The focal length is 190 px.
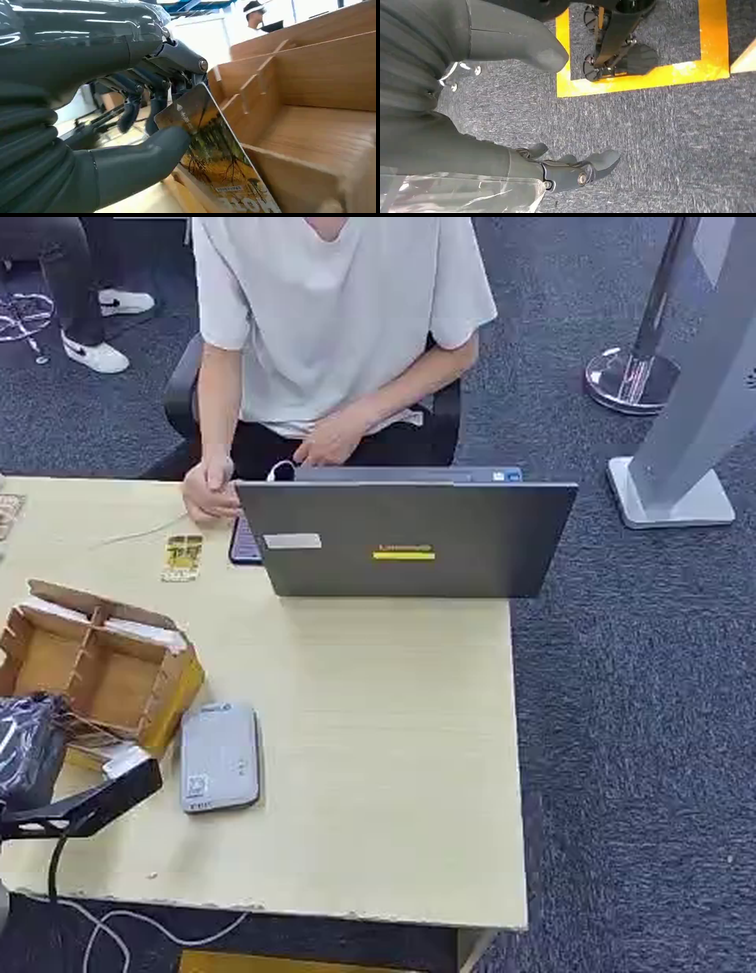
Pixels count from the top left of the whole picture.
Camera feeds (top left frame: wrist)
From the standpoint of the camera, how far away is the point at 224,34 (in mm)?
636

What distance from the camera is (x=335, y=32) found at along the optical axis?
0.648ft

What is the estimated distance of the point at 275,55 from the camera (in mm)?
226

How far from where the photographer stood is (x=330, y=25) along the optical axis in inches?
7.78

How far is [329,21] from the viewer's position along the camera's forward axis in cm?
19.7

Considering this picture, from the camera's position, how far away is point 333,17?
0.633 ft

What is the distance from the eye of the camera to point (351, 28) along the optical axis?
18.7cm

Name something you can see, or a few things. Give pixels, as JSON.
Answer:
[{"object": "wooden card box", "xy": [310, 115]}, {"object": "yellow-brown picture card", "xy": [213, 155]}]

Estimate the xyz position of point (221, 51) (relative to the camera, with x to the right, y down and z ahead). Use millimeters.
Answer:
(98, -183, 618)

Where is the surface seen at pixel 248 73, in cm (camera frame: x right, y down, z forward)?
(7.8, -4.6, 25.7)

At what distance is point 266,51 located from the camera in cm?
25.7
